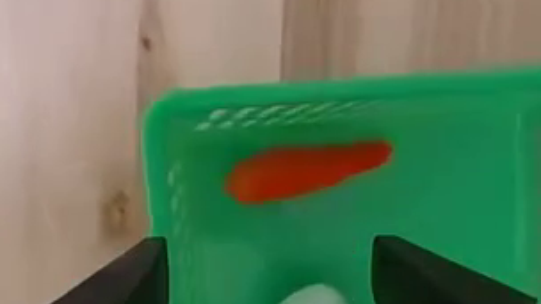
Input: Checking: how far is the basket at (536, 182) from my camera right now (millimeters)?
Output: 207
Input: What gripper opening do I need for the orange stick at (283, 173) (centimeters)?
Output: 1.4
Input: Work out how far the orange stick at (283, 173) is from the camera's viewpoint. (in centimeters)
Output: 18.5
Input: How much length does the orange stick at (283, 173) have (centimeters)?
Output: 5.7
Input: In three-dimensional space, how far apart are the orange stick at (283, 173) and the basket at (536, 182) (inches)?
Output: 3.8
